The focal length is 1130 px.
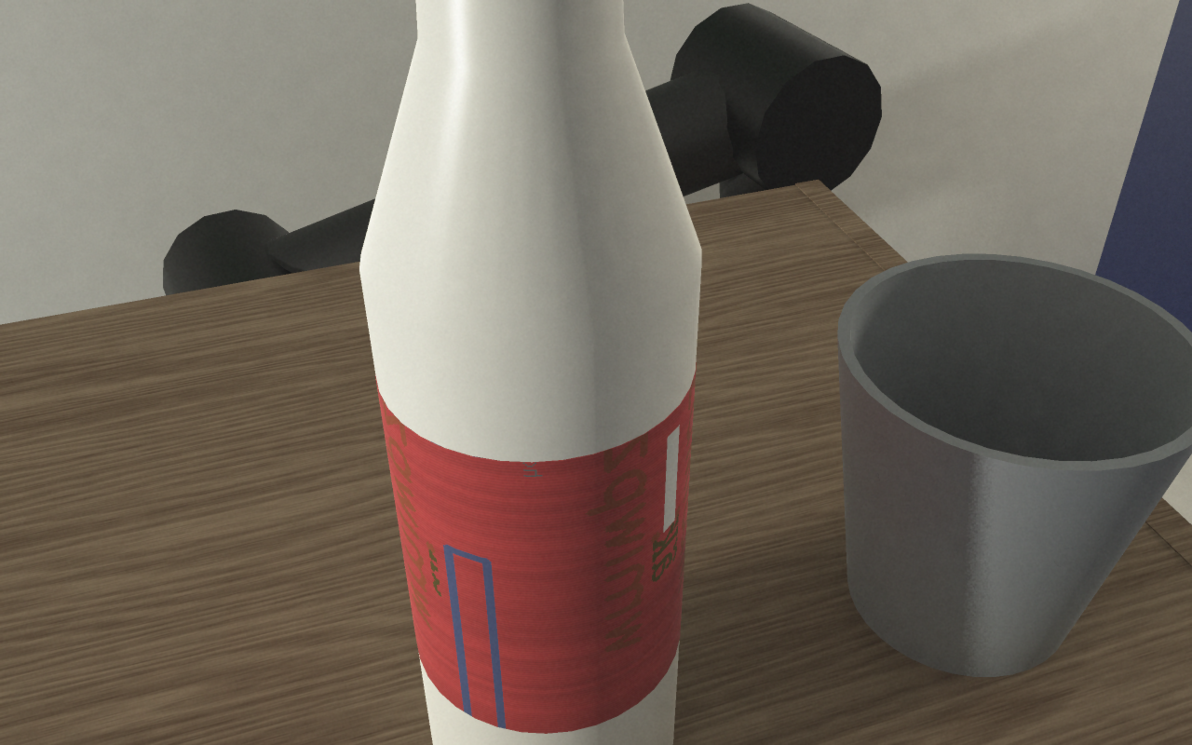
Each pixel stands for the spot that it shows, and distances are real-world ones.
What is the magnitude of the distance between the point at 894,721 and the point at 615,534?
121 mm

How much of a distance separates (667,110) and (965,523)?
359 mm

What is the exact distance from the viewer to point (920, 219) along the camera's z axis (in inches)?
38.34

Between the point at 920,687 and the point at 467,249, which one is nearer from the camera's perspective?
the point at 467,249

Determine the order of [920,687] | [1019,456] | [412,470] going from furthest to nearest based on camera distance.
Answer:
[920,687], [1019,456], [412,470]

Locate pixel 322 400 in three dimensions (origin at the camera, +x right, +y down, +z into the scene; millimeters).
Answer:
(-94, 10, 388)

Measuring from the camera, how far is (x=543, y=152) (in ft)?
0.546

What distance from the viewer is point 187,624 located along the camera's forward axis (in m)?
0.309

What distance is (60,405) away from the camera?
0.386m

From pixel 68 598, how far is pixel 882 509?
8.81 inches

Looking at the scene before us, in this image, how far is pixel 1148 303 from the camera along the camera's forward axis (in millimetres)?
282

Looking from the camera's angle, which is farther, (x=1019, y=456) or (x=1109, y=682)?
(x=1109, y=682)

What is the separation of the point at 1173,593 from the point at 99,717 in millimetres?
290

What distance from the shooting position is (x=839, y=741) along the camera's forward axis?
0.279 meters

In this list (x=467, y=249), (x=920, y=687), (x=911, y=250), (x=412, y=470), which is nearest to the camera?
(x=467, y=249)

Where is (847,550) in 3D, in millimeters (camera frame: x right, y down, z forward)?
(69, 49, 308)

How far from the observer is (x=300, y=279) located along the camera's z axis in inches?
17.70

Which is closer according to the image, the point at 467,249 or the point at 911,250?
the point at 467,249

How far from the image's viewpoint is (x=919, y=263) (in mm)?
298

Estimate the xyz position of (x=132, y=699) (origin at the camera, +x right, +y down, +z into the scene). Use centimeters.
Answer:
(-11.9, 8.4, 29.0)

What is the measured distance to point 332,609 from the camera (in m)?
0.313

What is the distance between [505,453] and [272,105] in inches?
23.86
